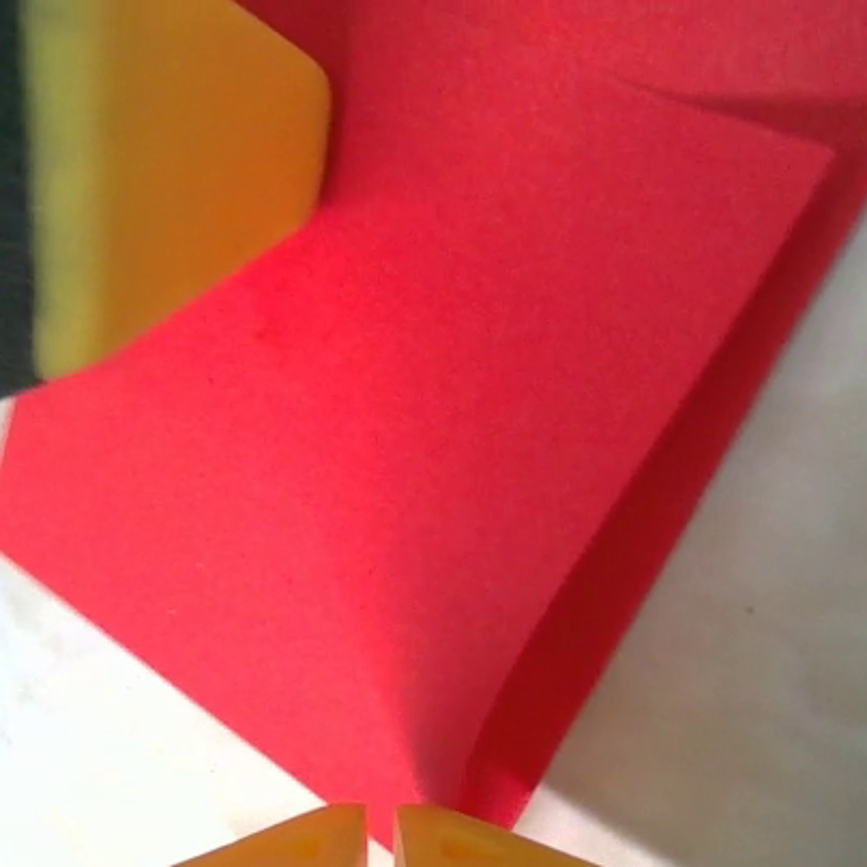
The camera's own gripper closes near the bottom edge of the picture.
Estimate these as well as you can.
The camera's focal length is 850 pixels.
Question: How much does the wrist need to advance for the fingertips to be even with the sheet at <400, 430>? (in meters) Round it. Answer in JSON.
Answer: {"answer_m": 0.02}

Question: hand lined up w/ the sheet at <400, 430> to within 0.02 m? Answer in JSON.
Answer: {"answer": false}

